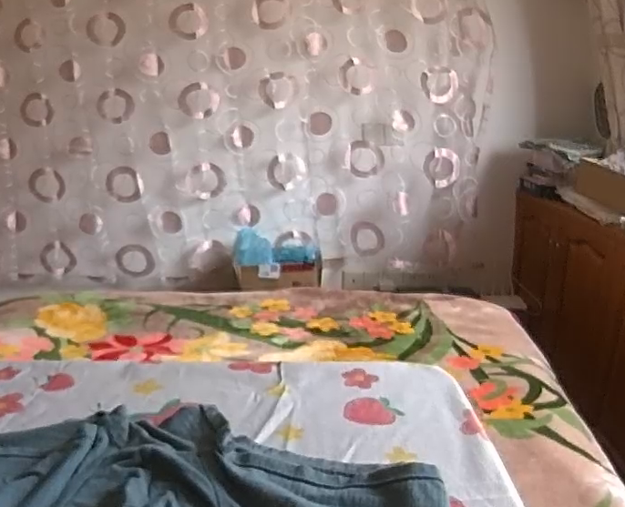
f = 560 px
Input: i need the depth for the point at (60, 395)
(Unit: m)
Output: 0.48 m
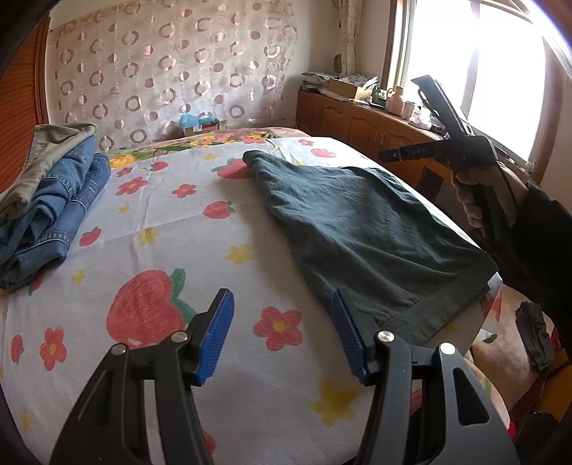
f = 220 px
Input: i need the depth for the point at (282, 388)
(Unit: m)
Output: 0.11 m
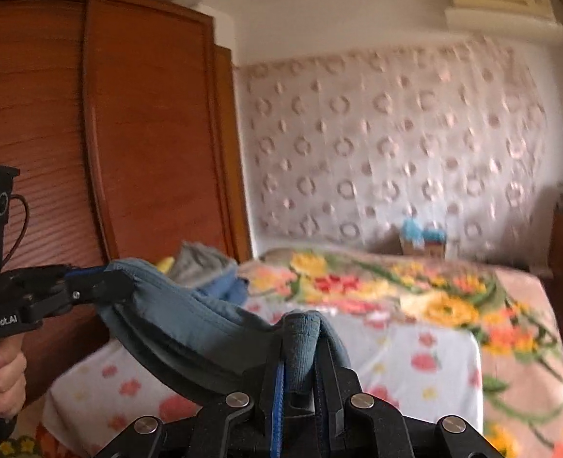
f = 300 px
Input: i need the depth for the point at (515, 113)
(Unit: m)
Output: 1.44 m
